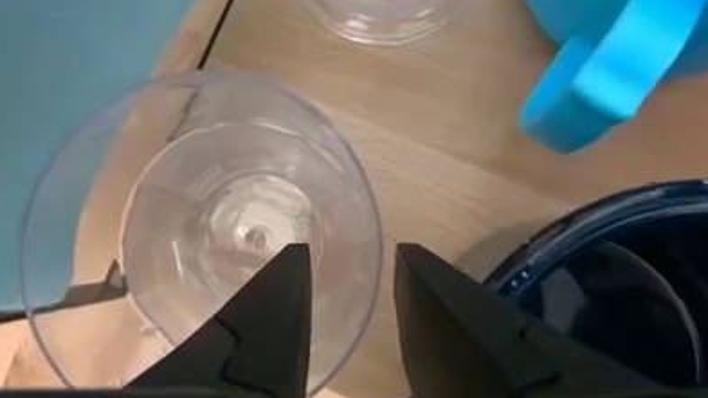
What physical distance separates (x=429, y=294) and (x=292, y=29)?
143 millimetres

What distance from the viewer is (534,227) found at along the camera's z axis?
0.647 ft

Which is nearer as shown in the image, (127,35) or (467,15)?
(127,35)

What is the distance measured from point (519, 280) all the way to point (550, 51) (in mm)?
106

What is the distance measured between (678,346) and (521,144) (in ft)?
0.247

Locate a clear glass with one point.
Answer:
(206, 224)

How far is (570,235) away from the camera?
12.7 centimetres

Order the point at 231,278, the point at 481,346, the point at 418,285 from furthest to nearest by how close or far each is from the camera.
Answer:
the point at 231,278 > the point at 418,285 > the point at 481,346

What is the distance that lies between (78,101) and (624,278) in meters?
0.158

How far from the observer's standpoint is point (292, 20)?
20.4cm

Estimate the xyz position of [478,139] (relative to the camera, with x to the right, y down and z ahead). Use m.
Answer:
(0.041, -0.020, 0.200)

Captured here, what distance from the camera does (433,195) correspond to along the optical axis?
0.199 m

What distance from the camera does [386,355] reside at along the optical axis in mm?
196

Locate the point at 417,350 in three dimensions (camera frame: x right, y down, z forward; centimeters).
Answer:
(1.0, 2.4, 9.4)

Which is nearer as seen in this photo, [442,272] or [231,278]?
[442,272]

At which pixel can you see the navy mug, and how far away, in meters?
[671, 308], 0.181 meters

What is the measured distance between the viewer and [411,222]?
0.651 feet

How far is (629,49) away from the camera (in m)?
0.119

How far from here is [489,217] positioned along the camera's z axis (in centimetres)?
19.8
